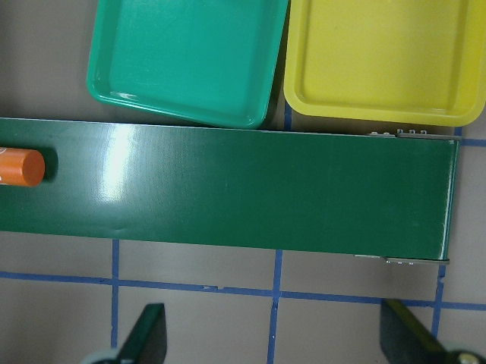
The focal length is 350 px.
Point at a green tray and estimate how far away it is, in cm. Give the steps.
Position in the image: (191, 60)
Opposite edges: (93, 37), (274, 66)
Size in pixels = sqrt((274 - 93)^2 + (66 - 37)^2) = 183 px
Actual size: about 25.2 cm
Distance from the camera = focal length * actual size / size in pixels = 350 * 25.2 / 183 = 48.2 cm
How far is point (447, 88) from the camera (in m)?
0.484
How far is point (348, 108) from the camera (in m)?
0.468
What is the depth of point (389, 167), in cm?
43.2
